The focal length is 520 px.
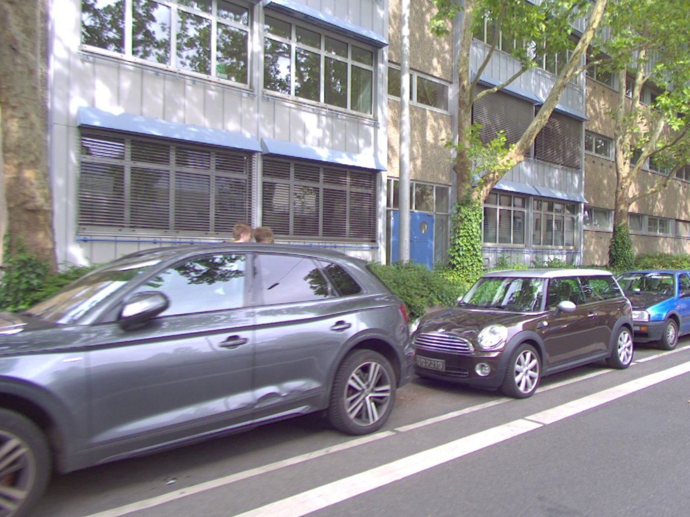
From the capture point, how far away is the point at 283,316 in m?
4.05

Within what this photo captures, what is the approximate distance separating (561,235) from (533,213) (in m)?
2.69

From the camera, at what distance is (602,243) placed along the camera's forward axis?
2627 cm

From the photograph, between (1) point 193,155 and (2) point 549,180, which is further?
(2) point 549,180

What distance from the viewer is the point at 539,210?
72.0ft

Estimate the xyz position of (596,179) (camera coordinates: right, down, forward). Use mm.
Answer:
(12947, -3926, 25727)

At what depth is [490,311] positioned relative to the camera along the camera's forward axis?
6345 mm

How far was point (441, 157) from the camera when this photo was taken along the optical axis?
1868cm

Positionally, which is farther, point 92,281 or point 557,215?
point 557,215

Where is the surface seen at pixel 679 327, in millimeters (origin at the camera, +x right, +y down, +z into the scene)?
(6047, 1196, 8947)

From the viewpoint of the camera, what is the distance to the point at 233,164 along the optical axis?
15168 mm

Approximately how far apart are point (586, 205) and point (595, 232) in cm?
252

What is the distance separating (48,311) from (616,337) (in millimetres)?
6801

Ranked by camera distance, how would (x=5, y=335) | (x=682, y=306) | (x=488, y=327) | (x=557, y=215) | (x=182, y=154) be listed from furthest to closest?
(x=557, y=215), (x=182, y=154), (x=682, y=306), (x=488, y=327), (x=5, y=335)

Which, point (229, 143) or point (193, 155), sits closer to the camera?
point (229, 143)

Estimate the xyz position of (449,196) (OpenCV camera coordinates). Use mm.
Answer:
(3963, -2244, 19180)

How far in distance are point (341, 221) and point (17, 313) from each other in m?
11.7

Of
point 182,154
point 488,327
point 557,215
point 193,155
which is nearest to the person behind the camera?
point 488,327

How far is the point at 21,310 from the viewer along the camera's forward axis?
3.99 m

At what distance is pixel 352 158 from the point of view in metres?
15.1

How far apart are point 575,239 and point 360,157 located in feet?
45.2

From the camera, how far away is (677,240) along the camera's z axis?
1279 inches

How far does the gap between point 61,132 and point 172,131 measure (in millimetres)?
2156
